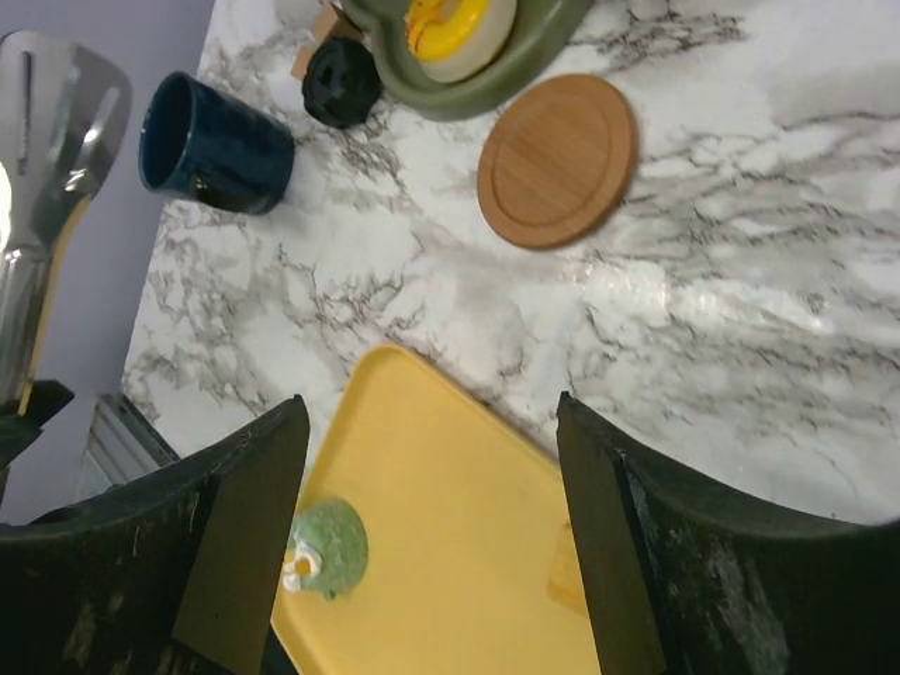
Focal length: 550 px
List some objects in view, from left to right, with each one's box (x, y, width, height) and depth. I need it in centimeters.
1. dark blue mug: [139, 72, 155, 142]; 38.0 cm
2. yellow tray: [273, 346, 326, 329]; 29.4 cm
3. green plush toy: [283, 498, 85, 101]; 32.7 cm
4. small wooden block: [291, 4, 72, 76]; 38.6 cm
5. black faceted object: [302, 37, 80, 92]; 36.1 cm
6. green dish: [343, 0, 250, 121]; 28.2 cm
7. yellow and white toy: [406, 0, 112, 83]; 29.7 cm
8. round wooden coaster: [478, 75, 159, 174]; 27.5 cm

